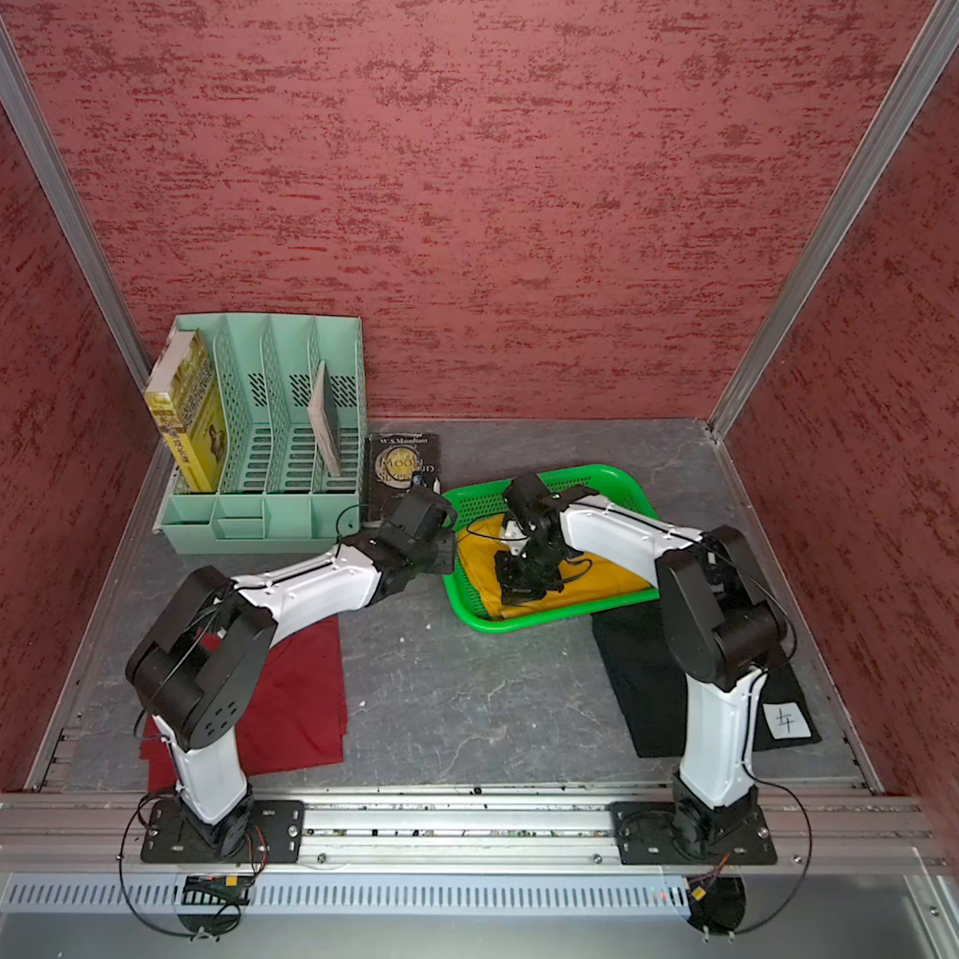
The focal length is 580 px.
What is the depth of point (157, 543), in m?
1.030
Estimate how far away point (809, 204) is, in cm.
91.6
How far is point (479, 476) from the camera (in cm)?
114.8
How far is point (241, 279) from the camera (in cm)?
101.0
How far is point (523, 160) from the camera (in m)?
0.851
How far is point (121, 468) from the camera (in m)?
1.096
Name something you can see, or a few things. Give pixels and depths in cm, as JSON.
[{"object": "yellow book", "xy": [184, 403], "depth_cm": 94.9}, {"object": "aluminium front rail", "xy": [847, 829], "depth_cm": 77.5}, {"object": "mint green desk organizer", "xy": [276, 495], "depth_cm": 100.4}, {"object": "thin grey book", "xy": [322, 407], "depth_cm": 99.9}]
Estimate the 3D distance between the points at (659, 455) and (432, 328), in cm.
53.2
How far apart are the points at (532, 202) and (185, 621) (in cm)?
78.2
